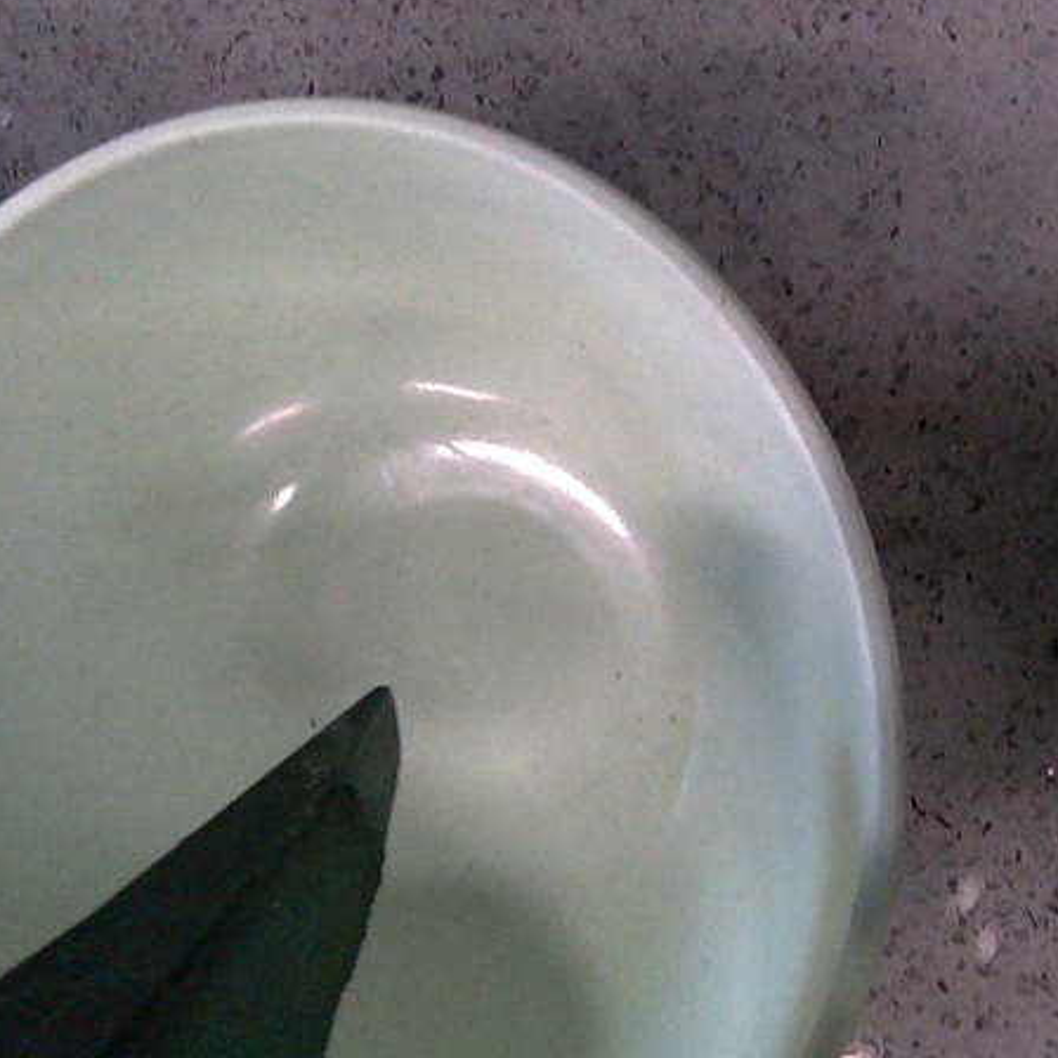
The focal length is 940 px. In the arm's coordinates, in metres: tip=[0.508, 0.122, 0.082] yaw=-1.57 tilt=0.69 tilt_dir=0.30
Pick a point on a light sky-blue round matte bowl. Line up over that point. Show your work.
Light sky-blue round matte bowl: at (312, 402)
Going straight down, the gripper lands at: (780, 689)
Offset right in the picture: about -0.069 m
Offset up in the picture: about 0.043 m
Picture right, in the arm's axes = (cos(yaw), sin(yaw)) = (cos(-1.57), sin(-1.57)) = (0.001, -1.000)
Picture up, in the arm's axes = (-sin(yaw), cos(yaw)) = (1.000, 0.001)
Move = offset right * picture right + offset up * picture up = -0.069 * (0.001, -1.000) + 0.043 * (1.000, 0.001) = (0.043, 0.069) m
Target = tip + move = (0.508, 0.122) + (0.043, 0.069) = (0.551, 0.191) m
Distance to move = sqrt(0.043^2 + 0.069^2) = 0.081 m
Lined up before the move (within 0.02 m)? 0.081 >= 0.02, so no
